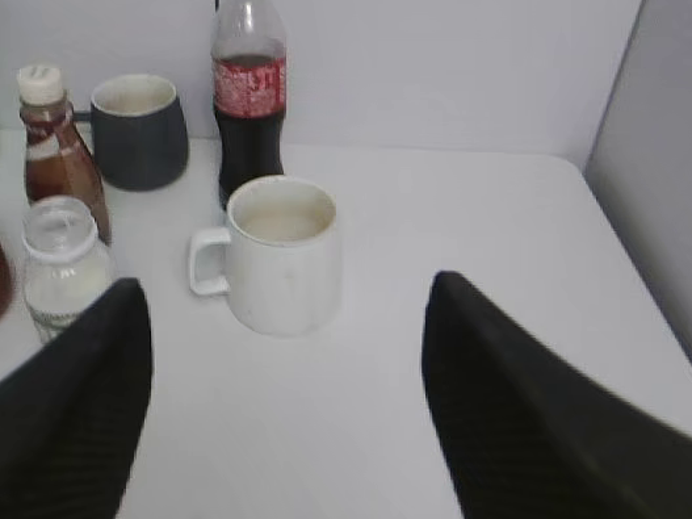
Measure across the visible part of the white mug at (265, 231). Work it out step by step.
Physical size ≈ 11.5 cm
Opposite edges: (265, 176), (265, 333)
Apparent size = 333 - 176 = 157 px
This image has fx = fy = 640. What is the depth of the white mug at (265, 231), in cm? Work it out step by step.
Depth = focal length × physical size / apparent size = 640 × 11.5 / 157 = 46.9 cm
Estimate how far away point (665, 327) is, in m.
0.487
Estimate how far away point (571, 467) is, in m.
0.064
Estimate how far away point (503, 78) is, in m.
0.631
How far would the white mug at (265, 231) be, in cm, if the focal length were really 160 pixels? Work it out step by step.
Depth = focal length × physical size / apparent size = 160 × 11.5 / 157 = 11.7 cm
